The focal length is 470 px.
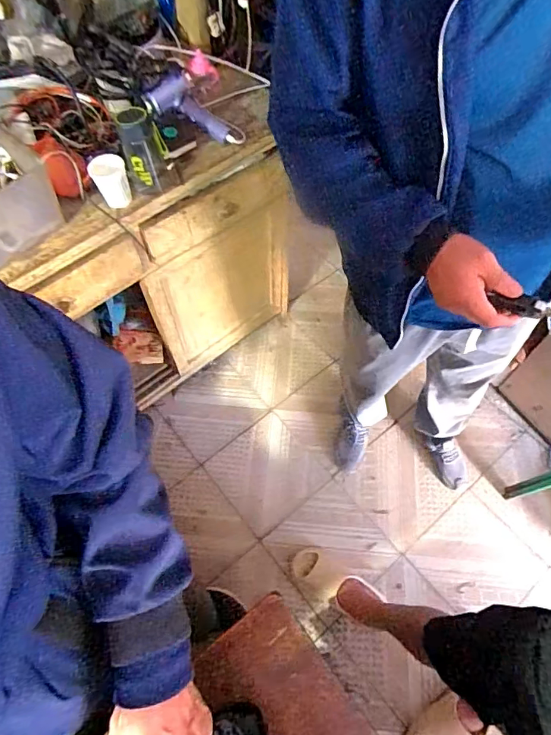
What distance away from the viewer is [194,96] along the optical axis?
1142 millimetres

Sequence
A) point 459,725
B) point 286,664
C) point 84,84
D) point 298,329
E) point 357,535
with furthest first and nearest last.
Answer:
1. point 298,329
2. point 357,535
3. point 459,725
4. point 84,84
5. point 286,664

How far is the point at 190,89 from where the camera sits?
112.5 centimetres

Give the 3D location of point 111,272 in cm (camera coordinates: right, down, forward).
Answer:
(-37.0, -21.5, 106.3)

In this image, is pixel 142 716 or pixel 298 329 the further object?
pixel 298 329

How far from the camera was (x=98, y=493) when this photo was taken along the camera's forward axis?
424 mm

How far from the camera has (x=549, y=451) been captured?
1594 mm

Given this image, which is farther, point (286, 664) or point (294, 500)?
point (294, 500)

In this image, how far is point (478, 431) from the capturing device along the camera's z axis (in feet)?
5.253

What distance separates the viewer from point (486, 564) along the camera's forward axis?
4.682 feet

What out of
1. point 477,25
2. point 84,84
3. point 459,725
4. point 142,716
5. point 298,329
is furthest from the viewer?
point 298,329

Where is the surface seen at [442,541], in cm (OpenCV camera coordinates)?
(51.5, 53.7, 146.1)

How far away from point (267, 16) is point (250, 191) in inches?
17.00

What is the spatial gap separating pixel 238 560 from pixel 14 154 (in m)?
1.198

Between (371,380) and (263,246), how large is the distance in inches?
22.39

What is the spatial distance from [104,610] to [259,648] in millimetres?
272

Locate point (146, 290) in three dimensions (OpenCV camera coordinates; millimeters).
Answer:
(-340, -202, 1241)

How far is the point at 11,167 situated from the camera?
964 millimetres

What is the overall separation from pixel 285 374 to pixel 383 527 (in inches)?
24.59

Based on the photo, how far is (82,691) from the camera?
1.394ft

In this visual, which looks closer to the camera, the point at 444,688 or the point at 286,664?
the point at 286,664

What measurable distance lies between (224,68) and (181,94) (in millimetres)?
210

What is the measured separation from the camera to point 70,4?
109.1cm
